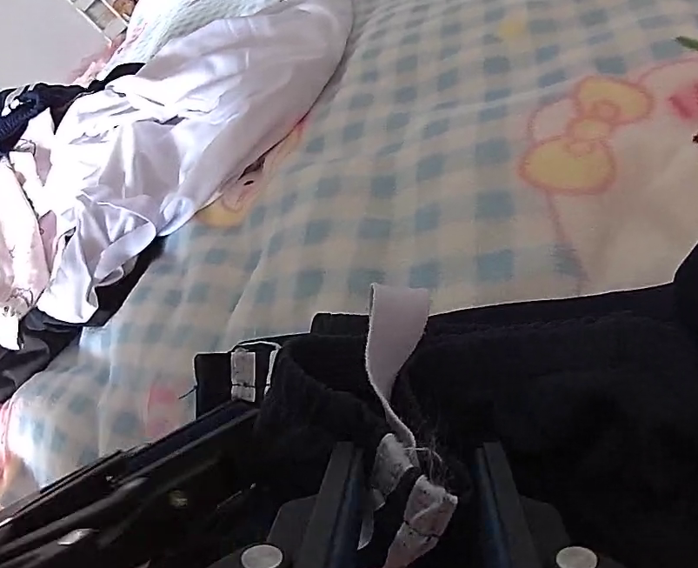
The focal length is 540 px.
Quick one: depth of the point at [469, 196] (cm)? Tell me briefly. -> Maybe 21.6 cm.
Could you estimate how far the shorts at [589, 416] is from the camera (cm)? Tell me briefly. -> Roughly 11.1 cm.
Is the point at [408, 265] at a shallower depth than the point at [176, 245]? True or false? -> true
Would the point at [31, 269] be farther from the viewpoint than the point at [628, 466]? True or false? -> true
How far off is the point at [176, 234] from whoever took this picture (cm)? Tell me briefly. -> Around 37.2 cm.
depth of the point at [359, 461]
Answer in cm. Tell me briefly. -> 11.2 cm, roughly.
